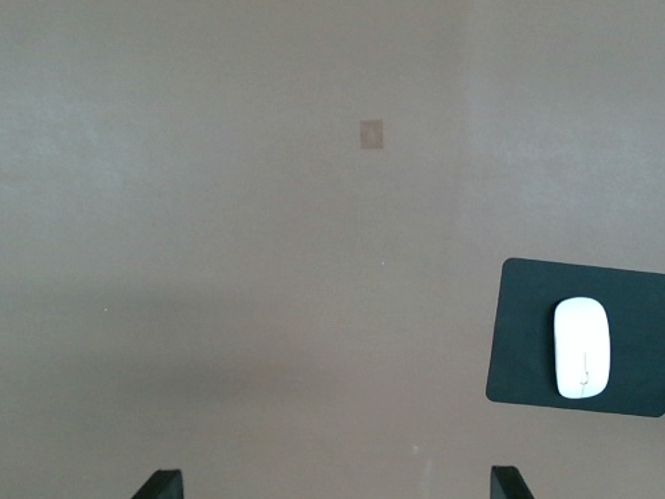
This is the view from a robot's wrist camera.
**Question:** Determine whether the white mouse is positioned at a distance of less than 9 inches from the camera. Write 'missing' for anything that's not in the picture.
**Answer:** no

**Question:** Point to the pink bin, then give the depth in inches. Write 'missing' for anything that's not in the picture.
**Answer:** missing

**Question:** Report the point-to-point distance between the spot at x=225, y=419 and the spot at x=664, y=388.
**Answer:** 19.5 inches

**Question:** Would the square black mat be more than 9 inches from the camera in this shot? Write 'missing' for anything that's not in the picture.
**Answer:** yes

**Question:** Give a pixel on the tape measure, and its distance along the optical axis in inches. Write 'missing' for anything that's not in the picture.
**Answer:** missing

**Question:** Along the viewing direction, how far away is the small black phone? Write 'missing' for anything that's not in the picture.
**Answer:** missing

